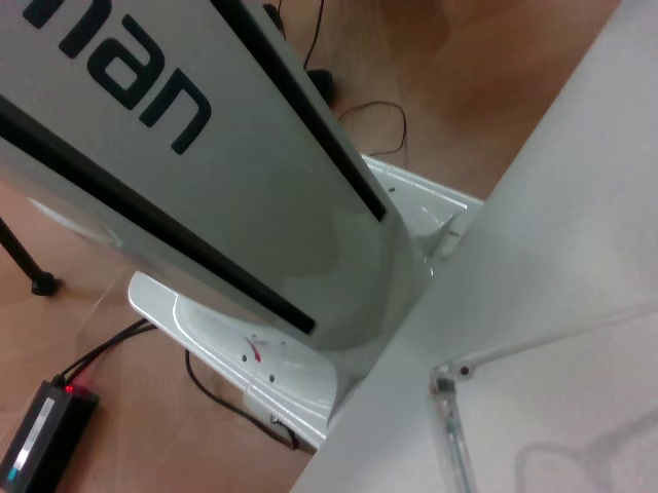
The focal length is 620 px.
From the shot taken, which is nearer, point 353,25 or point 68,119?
point 68,119

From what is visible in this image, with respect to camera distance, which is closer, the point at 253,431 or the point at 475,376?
the point at 475,376

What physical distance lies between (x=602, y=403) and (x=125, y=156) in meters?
0.298

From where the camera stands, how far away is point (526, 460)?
0.778 ft

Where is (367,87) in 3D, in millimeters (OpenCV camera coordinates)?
(60, -309, 1197)

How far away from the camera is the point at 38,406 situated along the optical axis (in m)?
1.149

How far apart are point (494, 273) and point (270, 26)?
0.253m

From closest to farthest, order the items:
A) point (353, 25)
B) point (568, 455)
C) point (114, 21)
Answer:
point (568, 455)
point (114, 21)
point (353, 25)

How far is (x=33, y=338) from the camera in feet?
4.265

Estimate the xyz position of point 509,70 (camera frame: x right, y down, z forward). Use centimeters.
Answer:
(30.1, -31.0, 108.8)

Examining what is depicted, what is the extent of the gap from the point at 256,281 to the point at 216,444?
0.610 m

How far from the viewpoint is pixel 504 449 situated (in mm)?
241

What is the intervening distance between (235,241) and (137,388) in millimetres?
765

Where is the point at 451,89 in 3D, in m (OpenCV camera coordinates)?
(0.207, -0.285, 1.119)

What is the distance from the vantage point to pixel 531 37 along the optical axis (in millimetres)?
1095

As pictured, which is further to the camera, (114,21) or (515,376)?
(114,21)

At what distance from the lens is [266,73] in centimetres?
43.8

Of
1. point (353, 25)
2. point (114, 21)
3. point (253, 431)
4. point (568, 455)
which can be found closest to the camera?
point (568, 455)

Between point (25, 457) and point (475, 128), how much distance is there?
98.2 centimetres

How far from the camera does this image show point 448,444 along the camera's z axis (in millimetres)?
249

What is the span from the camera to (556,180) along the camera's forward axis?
27.2 centimetres

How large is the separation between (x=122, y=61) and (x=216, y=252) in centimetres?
17.6

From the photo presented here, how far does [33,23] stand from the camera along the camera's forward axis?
0.314 metres
